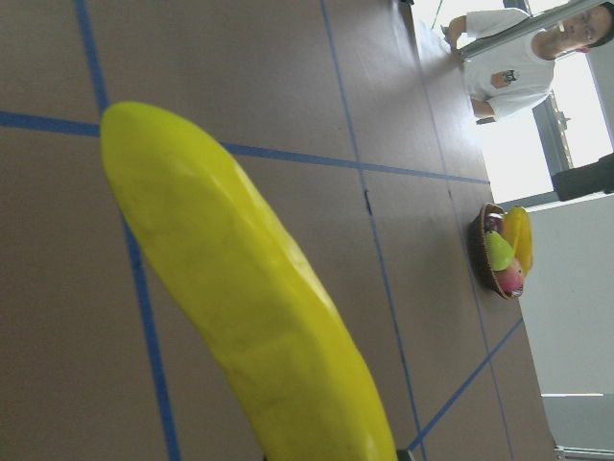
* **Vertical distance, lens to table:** 30.0 centimeters
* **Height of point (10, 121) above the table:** 0.0 centimeters
